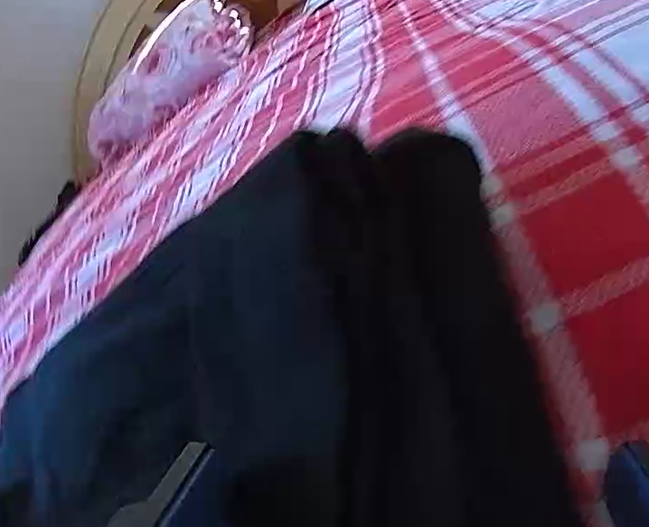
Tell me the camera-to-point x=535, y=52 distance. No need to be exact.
Roughly 21 centimetres.
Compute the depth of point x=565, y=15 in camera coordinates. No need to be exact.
Roughly 23 centimetres.
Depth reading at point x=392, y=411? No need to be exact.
Roughly 11 centimetres.
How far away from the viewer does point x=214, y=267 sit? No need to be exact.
Roughly 15 centimetres.
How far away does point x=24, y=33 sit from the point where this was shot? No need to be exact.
Roughly 186 centimetres.
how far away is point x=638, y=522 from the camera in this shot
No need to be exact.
Roughly 8 centimetres.
